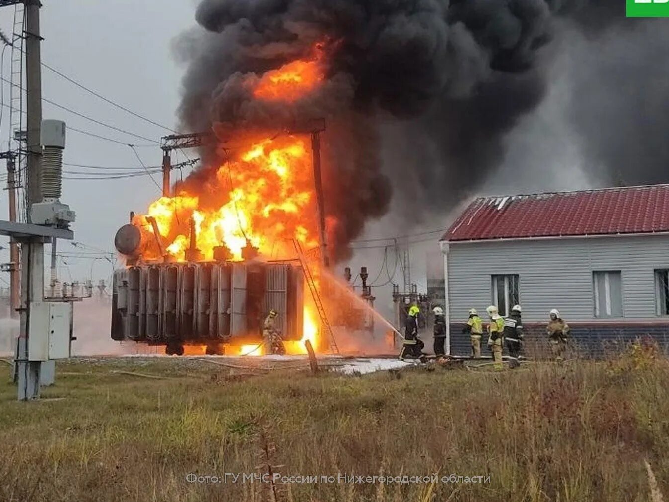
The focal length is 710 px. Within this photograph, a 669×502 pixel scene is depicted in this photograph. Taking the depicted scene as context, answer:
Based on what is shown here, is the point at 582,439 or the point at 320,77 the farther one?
the point at 320,77

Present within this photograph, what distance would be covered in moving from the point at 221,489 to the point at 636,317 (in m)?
18.3

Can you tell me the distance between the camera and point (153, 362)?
19791 millimetres

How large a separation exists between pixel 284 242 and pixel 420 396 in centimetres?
2135

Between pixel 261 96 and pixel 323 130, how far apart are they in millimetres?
3317

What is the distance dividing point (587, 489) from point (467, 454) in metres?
1.22

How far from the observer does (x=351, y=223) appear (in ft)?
111

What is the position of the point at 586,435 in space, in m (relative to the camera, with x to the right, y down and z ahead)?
(2.34, 1.72, 6.56)

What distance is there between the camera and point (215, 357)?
68.9 feet

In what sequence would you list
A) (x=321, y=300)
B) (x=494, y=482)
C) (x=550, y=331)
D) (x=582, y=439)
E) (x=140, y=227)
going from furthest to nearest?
1. (x=140, y=227)
2. (x=321, y=300)
3. (x=550, y=331)
4. (x=582, y=439)
5. (x=494, y=482)

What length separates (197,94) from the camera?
35.8m

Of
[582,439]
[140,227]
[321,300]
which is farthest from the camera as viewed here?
[140,227]

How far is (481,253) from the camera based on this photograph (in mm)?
22508

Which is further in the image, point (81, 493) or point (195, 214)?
point (195, 214)

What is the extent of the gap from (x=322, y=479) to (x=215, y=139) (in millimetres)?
29362

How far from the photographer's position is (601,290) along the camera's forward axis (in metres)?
21.3

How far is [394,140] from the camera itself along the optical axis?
36.5 meters

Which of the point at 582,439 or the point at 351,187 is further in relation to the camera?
the point at 351,187

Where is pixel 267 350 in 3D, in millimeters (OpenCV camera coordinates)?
(-2274, 3380, 24074)

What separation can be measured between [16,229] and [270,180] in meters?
19.9

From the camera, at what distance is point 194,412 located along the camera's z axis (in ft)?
29.5

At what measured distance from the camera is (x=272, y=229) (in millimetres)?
31405

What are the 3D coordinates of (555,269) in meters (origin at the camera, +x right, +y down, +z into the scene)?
(6.78, 0.58, 21.67)
